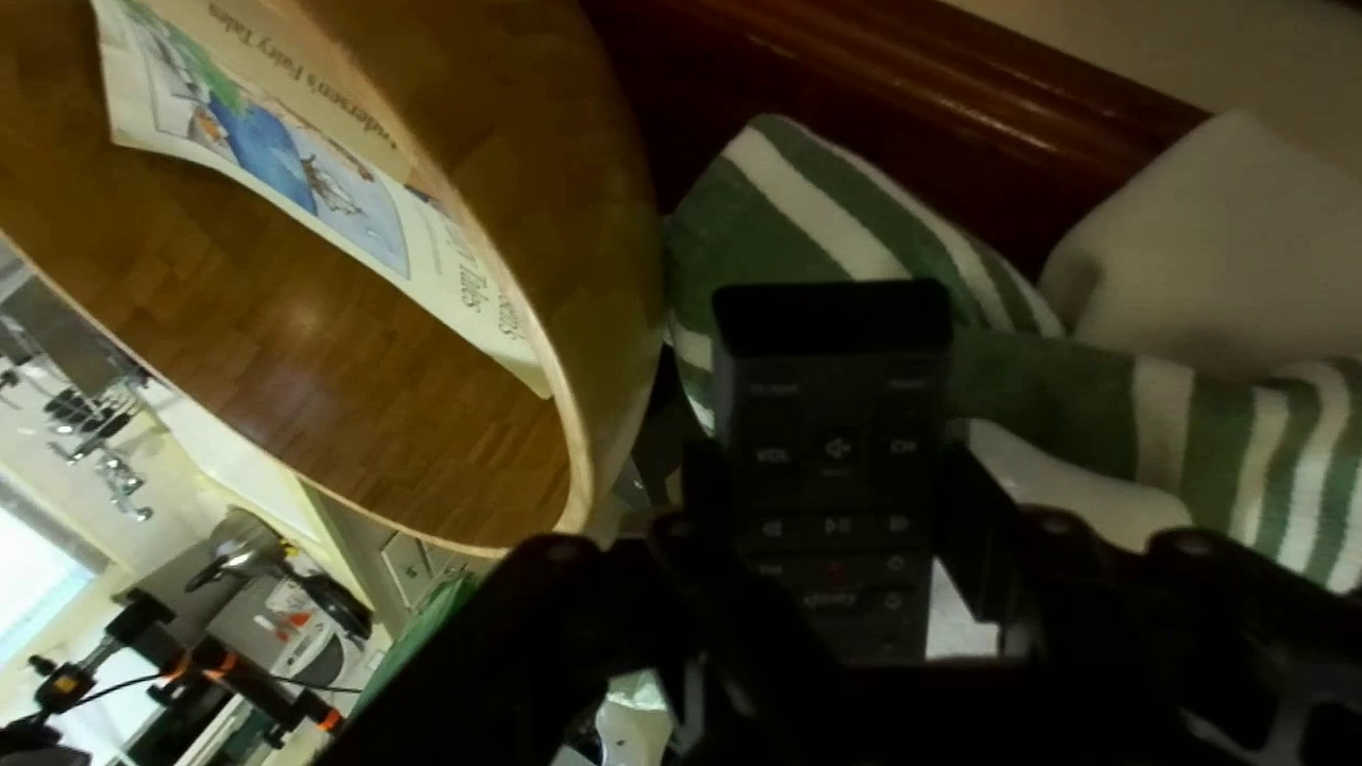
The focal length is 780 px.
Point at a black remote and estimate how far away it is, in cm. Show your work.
Location: (830, 349)
Edge pixels: (731, 475), (936, 471)
Apparent span = √((936 − 731)² + (475 − 471)²) = 205 px
Real span ≈ 3.9 cm
Distance = focal length × real span / apparent span = 780 × 3.9 / 205 = 14.8 cm
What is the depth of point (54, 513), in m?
1.484
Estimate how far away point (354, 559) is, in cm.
167.7
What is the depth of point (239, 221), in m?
0.338
